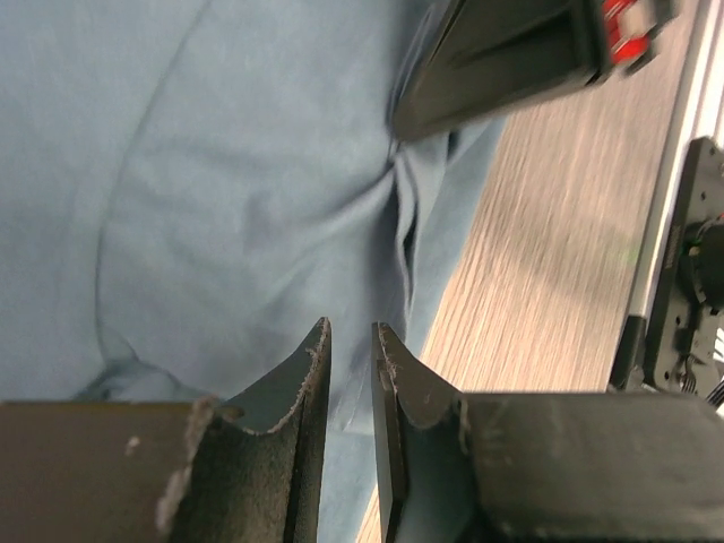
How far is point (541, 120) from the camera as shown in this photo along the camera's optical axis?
0.854 ft

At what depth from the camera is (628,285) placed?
29.7 centimetres

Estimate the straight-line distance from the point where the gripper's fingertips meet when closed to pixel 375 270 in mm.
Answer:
48

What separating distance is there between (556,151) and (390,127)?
0.125 m

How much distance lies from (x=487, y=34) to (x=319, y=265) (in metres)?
0.111

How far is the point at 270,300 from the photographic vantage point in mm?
170

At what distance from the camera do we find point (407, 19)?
0.660 feet

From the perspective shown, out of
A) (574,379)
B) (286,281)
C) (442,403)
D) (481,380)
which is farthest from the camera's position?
(574,379)

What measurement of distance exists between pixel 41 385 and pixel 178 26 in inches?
4.89

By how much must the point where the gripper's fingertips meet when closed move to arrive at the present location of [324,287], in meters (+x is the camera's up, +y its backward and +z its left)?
(0.013, -0.032, 0.012)

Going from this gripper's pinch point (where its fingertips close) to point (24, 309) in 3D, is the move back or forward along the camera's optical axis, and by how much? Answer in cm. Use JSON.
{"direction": "back", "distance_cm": 2.2}

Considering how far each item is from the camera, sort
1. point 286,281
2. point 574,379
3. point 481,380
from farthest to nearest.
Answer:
point 574,379
point 481,380
point 286,281

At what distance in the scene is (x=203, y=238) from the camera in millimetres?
154

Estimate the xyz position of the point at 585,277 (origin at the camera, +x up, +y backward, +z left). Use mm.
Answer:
(-2, -275, -138)

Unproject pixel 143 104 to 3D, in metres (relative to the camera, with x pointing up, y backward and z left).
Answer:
(0.055, -0.142, 0.071)

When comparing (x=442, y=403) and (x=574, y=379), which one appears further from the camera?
(x=574, y=379)

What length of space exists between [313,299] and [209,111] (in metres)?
0.079

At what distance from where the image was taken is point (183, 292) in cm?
15.1

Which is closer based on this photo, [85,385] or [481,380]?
[85,385]

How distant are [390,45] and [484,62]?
0.156 ft

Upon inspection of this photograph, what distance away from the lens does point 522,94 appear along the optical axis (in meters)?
0.167

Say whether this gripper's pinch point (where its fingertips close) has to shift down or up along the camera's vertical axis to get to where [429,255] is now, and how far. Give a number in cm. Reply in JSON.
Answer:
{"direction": "up", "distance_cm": 2.7}

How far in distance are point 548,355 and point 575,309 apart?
36 millimetres

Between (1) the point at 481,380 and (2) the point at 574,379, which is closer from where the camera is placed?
(1) the point at 481,380

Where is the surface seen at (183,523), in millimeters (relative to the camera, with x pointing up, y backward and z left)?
(-16, -29, 12)

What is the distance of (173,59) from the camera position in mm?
150

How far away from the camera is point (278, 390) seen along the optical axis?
86 millimetres
